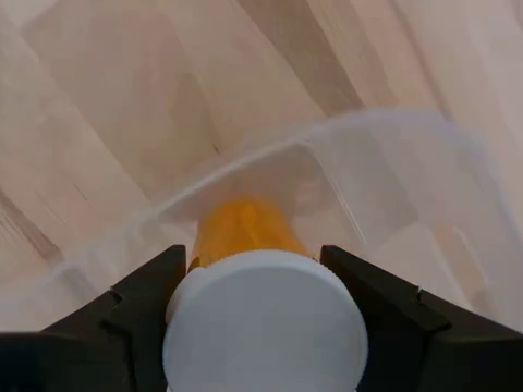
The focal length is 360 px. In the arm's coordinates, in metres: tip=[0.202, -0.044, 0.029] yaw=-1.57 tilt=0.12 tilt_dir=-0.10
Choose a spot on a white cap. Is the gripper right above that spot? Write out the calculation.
White cap: at (266, 333)
Spot straight below the gripper: (258, 258)
Offset right in the image ≈ -0.002 m
Offset up in the image ≈ -0.004 m
Image right, in the arm's axes = (cos(yaw), sin(yaw)) = (cos(-1.57), sin(-1.57)) = (0.001, -1.000)
Image up, in the arm's axes = (-sin(yaw), cos(yaw)) = (1.000, 0.001)
Move = offset right * image right + offset up * image up = -0.002 * (0.001, -1.000) + (-0.004) * (1.000, 0.001) = (-0.004, 0.002) m
Goal = tip + move = (0.202, -0.044) + (-0.004, 0.002) = (0.198, -0.042) m
Length of the move = sqrt((-0.004)^2 + 0.002^2) = 0.004 m
Lined up (within 0.02 m)? 0.004 < 0.02, so yes
